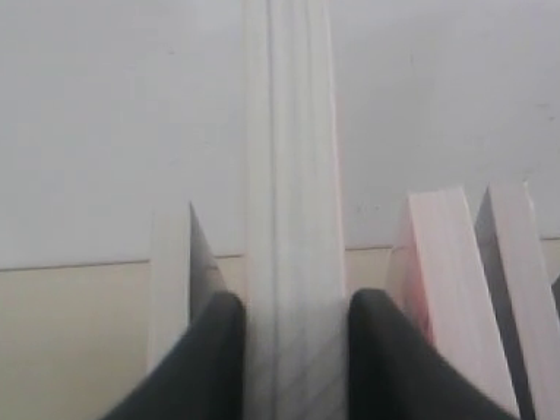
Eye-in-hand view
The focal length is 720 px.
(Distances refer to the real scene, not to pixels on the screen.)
The distance of the point at 107,22 from the point at 383,416 is about 23 cm.
As far as I can tell, the point at 107,22 is 28 cm from the camera.
Comparing the point at 149,27 and the point at 9,249, the smaller distance from the camera belongs to the point at 149,27.
The depth at the point at 383,416 is 8 cm.
Comparing the point at 549,252 with the point at 436,37, the nearer to the camera is the point at 436,37.
From where the picture was taken, the point at 100,28 is about 28 cm away.
